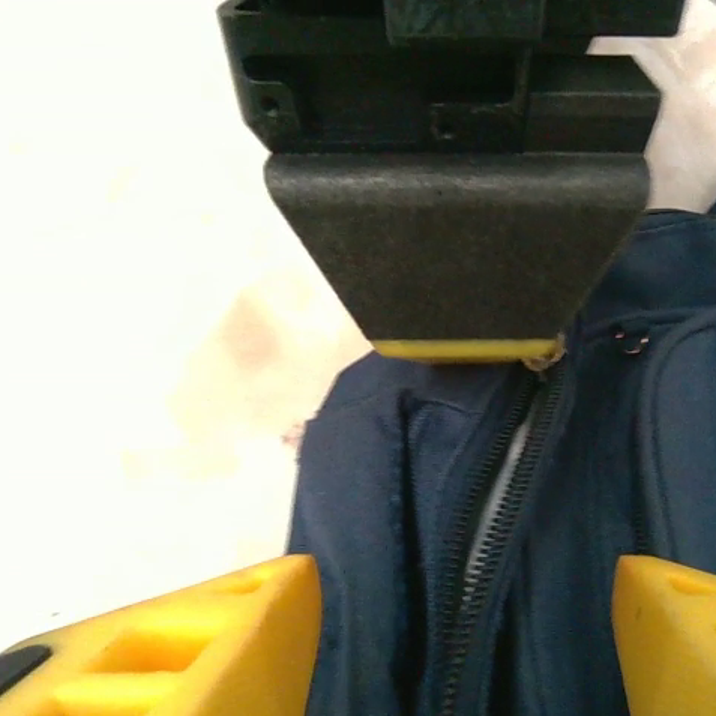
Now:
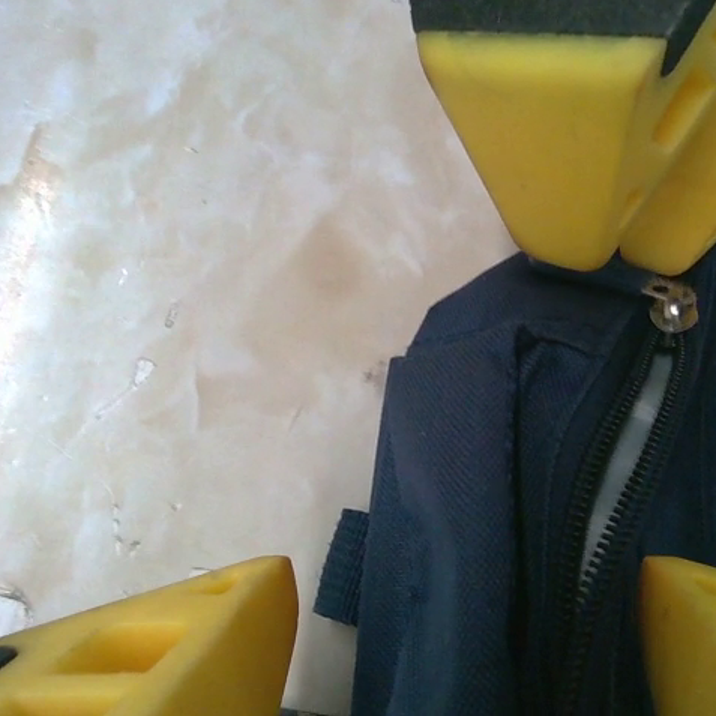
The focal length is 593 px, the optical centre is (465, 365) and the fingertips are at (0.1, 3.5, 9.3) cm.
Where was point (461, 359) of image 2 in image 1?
[355, 422]
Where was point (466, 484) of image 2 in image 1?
[357, 536]
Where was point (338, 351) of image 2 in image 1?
[260, 416]
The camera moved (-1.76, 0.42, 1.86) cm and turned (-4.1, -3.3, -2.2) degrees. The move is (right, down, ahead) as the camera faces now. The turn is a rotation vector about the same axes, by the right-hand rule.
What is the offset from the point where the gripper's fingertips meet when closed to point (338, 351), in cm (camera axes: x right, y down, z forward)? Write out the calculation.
Same point in image 1: (260, 416)
Lens distortion: small
Without the rotation = (260, 416) rotated by (4.1, 3.3, 2.2) degrees = (297, 366)
Shift in x = 297 − 338 = -41 px
Pixels from centre = 297 − 465 = -168 px
Depth = (focal length × move right − pixels from centre × move ahead) ÷ shift = (593 × (-1.76) − (-168) × 1.86) ÷ (-41) = (-1043.68 − (-312.48)) ÷ (-41) = -731.2 ÷ (-41) = 17.8 cm
Right of the camera = (x − centre x) × depth ÷ focal length = (338 − 465) × 17.8 ÷ 593 = -3.8 cm
Down from the camera = (y − centre y) × depth ÷ focal length = (351 − 365) × 17.8 ÷ 593 = -0.4 cm
From the fingertips = (right, down, depth) − fingertips = (-3.8, -0.4, 17.8) − (0.1, 3.5, 9.3) = (-3.9, -3.9, 8.5) cm
Between the fingers? no
